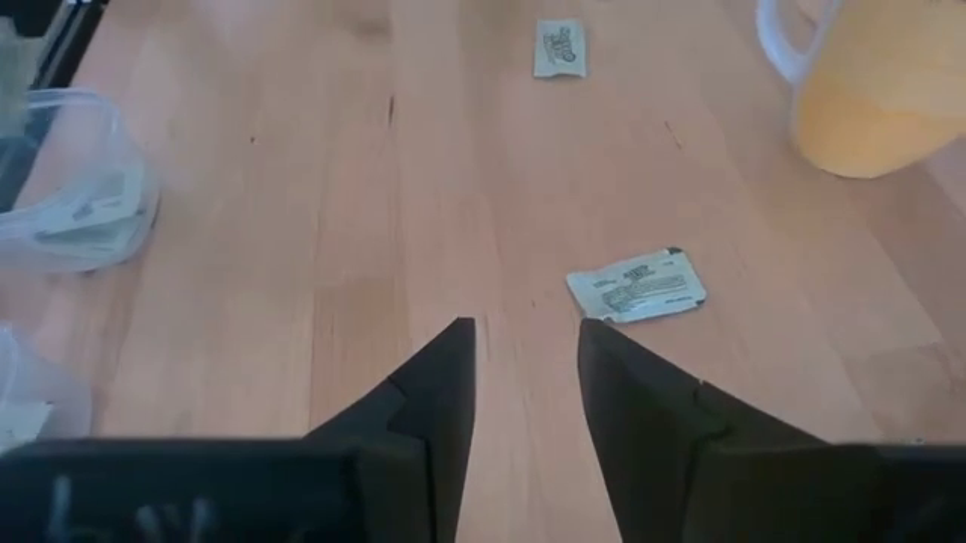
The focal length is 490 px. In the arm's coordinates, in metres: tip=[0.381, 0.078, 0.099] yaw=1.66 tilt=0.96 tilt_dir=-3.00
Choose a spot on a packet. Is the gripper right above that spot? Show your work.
Packet: pixel (637, 287)
Where the gripper would land: (532, 463)
Gap right in the picture ≈ 0.053 m
Gap up in the picture ≈ 0.079 m
Picture right, in the arm's axes = (cos(yaw), sin(yaw)) = (cos(1.66), sin(1.66)) = (-0.089, 0.996)
Picture up, in the arm's axes = (-sin(yaw), cos(yaw)) = (-0.996, -0.089)
Move = gap right × picture right + gap up × picture up = 0.053 × (-0.089, 0.996) + 0.079 × (-0.996, -0.089) = (-0.083, 0.046) m
Goal = tip + move = (0.381, 0.078) + (-0.083, 0.046) = (0.298, 0.124) m
Distance to move = √((-0.083)² + 0.046²) = 0.095 m
Lined up (within 0.02 m)? 0.095 ≥ 0.02, so no
